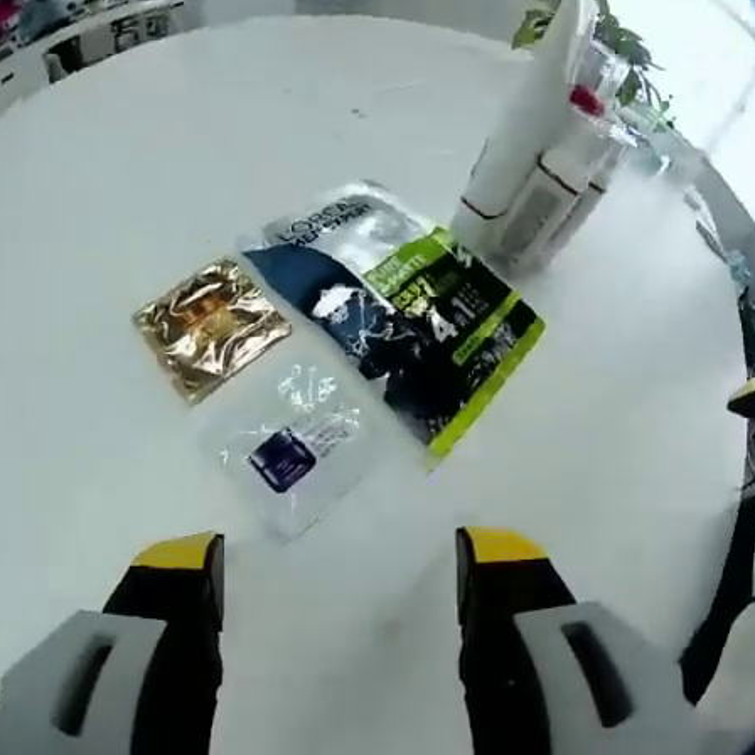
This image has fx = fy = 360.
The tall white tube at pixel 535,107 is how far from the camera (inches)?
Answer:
4.4 in.
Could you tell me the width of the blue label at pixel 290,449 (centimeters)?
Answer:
2.3 cm.
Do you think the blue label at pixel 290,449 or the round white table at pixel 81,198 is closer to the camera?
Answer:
The blue label.
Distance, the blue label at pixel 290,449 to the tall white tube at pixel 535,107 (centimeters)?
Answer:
19.9 cm.
